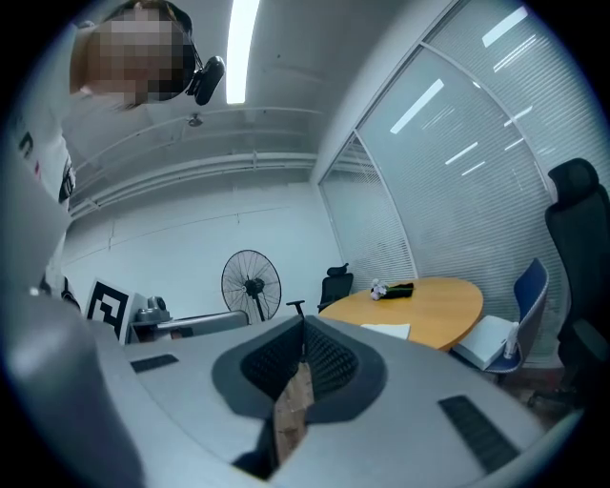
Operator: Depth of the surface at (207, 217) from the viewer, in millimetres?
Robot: It's 1966 mm away.
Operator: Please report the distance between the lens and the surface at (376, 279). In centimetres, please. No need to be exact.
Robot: 94 cm from the camera.
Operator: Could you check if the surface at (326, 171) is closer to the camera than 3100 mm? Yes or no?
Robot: Yes.
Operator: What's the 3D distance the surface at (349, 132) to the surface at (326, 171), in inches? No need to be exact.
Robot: My estimate is 27 in.
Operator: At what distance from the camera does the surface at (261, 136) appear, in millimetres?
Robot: It's 2271 mm away.
